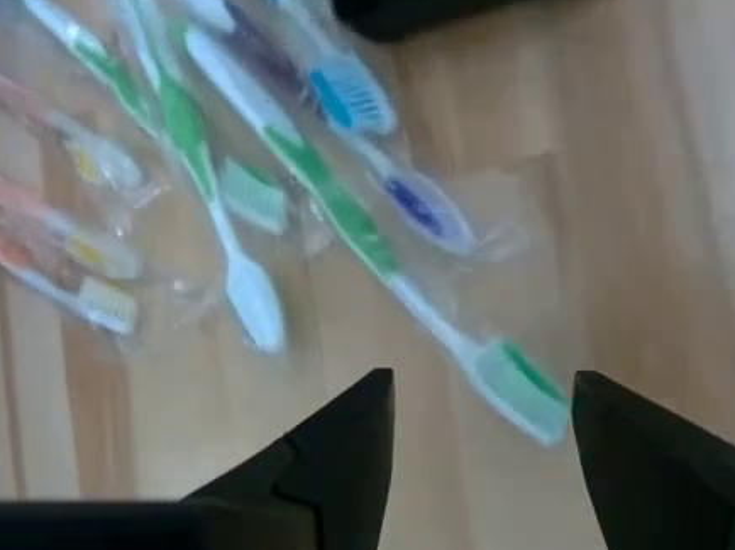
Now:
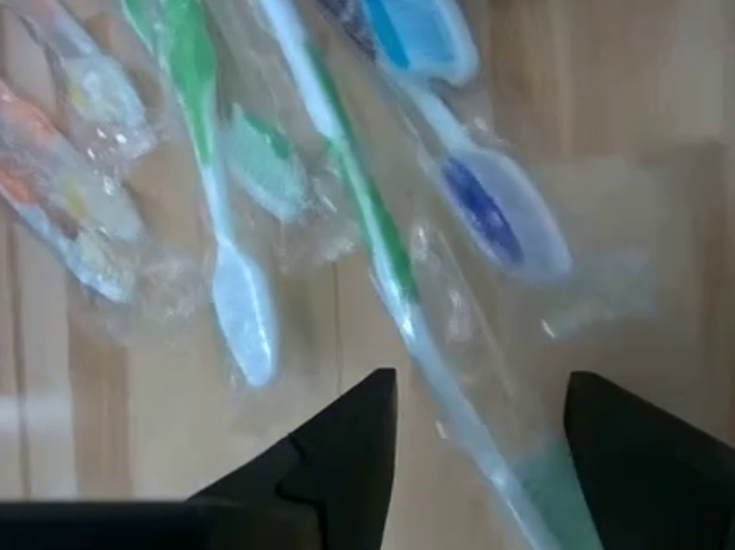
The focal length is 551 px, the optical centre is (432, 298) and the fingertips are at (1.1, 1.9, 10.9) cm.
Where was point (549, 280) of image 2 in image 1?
[461, 249]
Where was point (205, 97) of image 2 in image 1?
[203, 153]
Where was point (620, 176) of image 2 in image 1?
[495, 180]
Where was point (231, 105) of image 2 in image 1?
[223, 158]
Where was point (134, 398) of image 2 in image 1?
[137, 407]
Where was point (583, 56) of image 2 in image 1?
[462, 113]
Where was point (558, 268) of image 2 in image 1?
[466, 235]
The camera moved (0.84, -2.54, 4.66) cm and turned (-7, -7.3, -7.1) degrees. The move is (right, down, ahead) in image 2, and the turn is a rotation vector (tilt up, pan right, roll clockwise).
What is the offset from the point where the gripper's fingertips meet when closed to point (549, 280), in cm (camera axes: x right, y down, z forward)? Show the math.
Match in image 1: (461, 249)
Lens distortion: small
Without the rotation = (461, 249) rotated by (7, 7.3, 7.1) degrees = (544, 187)
Parallax in y = 187 − 280 = -93 px
Pixels from centre = 187 − 298 = -111 px
Depth = (focal length × move down − pixels from centre × move ahead) ÷ parallax = (551 × (-2.54) − (-111) × 4.66) ÷ (-93) = (-1399.54 − (-517.26)) ÷ (-93) = -882.28 ÷ (-93) = 9.5 cm
Right of the camera = (x − centre x) × depth ÷ focal length = (549 − 432) × 9.5 ÷ 551 = 2.0 cm
Down from the camera = (y − centre y) × depth ÷ focal length = (280 − 298) × 9.5 ÷ 551 = -0.3 cm
From the fingertips = (right, down, depth) − fingertips = (2.0, -0.3, 9.5) − (1.1, 1.9, 10.9) = (0.9, -2.2, -1.4) cm
Would closing now pinch that exact spot? no
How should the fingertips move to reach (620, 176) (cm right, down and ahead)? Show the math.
Match in image 1: (495, 180)
Lens distortion: small
Without the rotation = (495, 180) rotated by (7, 7.3, 7.1) degrees = (590, 117)
Parallax in y = 117 − 176 = -59 px
Pixels from centre = 117 − 298 = -181 px
Depth = (focal length × move down − pixels from centre × move ahead) ÷ parallax = (551 × (-2.54) − (-181) × 4.66) ÷ (-59) = (-1399.54 − (-843.46)) ÷ (-59) = -556.08 ÷ (-59) = 9.4 cm
Right of the camera = (x − centre x) × depth ÷ focal length = (620 − 432) × 9.4 ÷ 551 = 3.2 cm
Down from the camera = (y − centre y) × depth ÷ focal length = (176 − 298) × 9.4 ÷ 551 = -2.1 cm
From the fingertips = (right, down, depth) − fingertips = (3.2, -2.1, 9.4) − (1.1, 1.9, 10.9) = (2.1, -4.0, -1.5) cm
Would closing now pinch that exact spot? no
